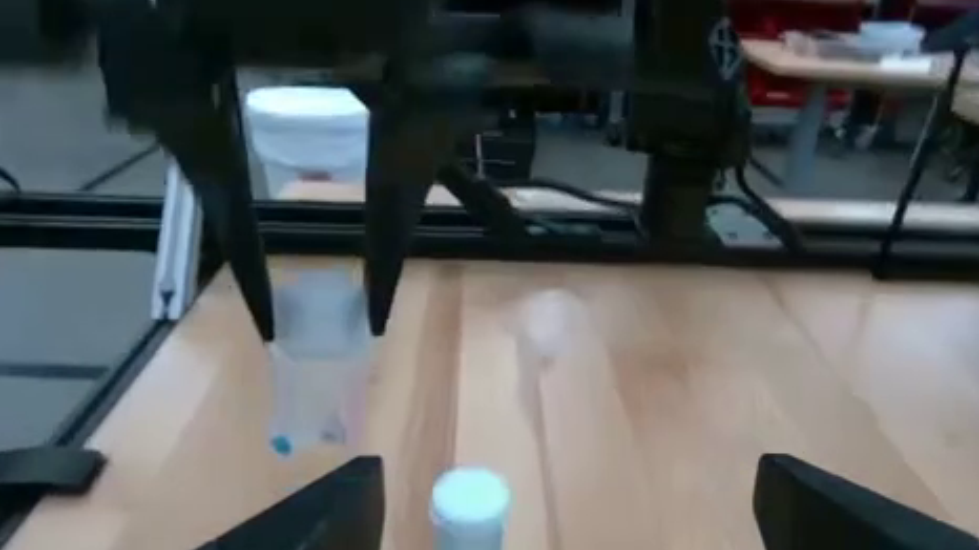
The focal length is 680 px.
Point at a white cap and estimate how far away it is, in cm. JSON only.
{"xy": [469, 500], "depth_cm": 22.5}
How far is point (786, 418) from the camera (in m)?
0.380
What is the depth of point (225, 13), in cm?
16.4
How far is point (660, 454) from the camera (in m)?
0.349
